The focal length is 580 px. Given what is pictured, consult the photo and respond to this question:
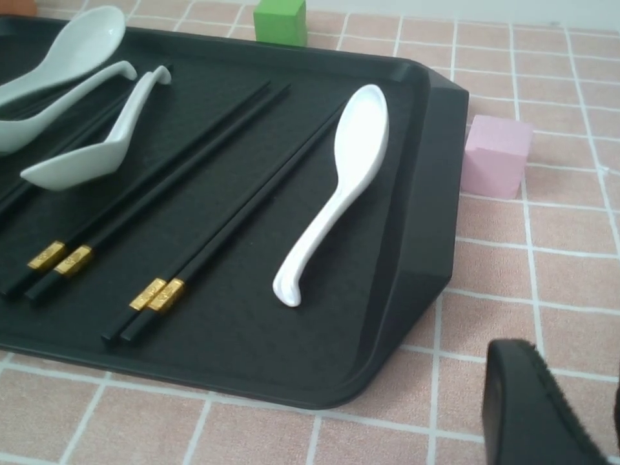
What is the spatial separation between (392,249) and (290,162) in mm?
125

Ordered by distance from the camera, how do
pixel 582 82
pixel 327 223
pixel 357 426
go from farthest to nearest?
pixel 582 82 > pixel 327 223 > pixel 357 426

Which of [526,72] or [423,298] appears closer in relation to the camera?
[423,298]

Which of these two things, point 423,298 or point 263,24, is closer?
point 423,298

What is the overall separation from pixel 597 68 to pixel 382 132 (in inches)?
10.31

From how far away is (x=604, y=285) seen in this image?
323mm

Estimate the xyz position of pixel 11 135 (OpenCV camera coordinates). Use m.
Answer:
(-0.192, -0.062, 0.393)

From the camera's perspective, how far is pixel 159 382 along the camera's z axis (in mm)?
284

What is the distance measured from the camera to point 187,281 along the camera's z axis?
0.324 m

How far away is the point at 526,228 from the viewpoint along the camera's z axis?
359 millimetres

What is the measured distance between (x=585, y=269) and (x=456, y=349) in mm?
102

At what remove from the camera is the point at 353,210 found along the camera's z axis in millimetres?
363

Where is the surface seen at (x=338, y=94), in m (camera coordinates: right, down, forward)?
(0.022, -0.110, 0.467)

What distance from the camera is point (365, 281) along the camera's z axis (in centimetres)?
31.8

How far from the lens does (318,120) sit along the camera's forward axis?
1.447 ft

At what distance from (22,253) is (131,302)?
8.9 centimetres

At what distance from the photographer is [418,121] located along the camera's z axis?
15.80 inches

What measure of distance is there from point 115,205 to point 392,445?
224 millimetres

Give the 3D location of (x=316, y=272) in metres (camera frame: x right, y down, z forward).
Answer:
(0.004, 0.023, 0.326)

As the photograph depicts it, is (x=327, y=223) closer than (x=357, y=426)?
No

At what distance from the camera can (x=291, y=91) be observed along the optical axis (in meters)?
0.476

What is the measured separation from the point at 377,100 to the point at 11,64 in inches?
12.65

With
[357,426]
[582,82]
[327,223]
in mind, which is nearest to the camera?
[357,426]
